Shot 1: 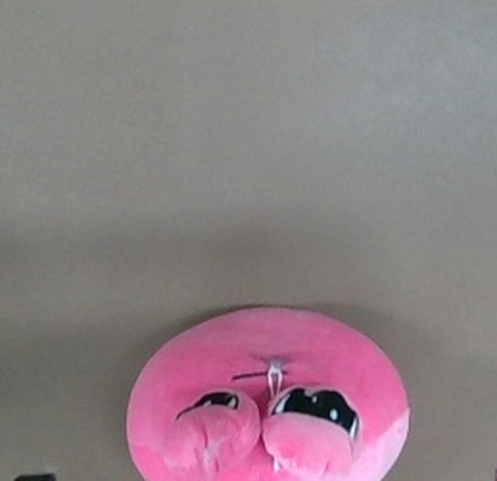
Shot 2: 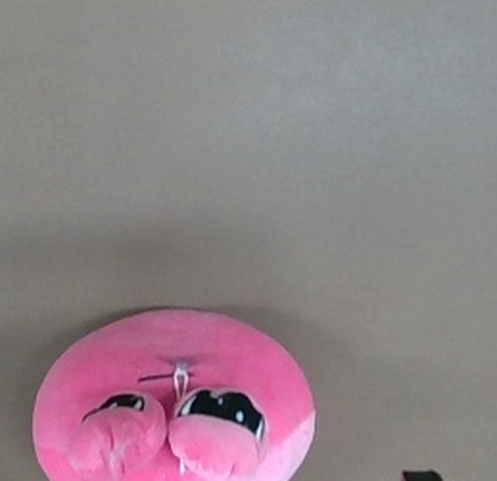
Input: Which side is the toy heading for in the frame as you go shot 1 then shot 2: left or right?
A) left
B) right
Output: A
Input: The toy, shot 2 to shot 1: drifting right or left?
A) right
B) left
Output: A
